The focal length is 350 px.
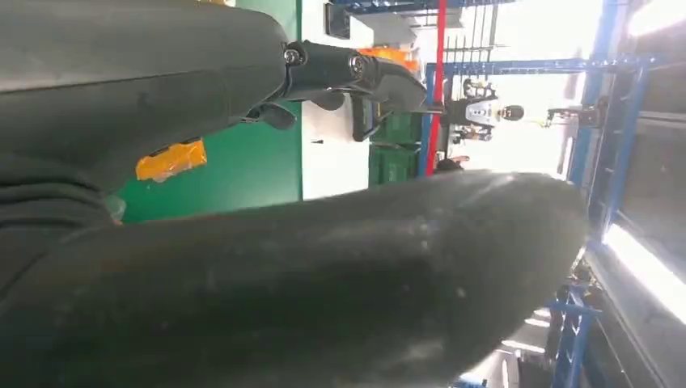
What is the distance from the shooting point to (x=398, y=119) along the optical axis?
2512mm

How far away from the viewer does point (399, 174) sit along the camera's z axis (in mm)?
2610

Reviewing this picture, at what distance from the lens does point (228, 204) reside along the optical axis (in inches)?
25.26
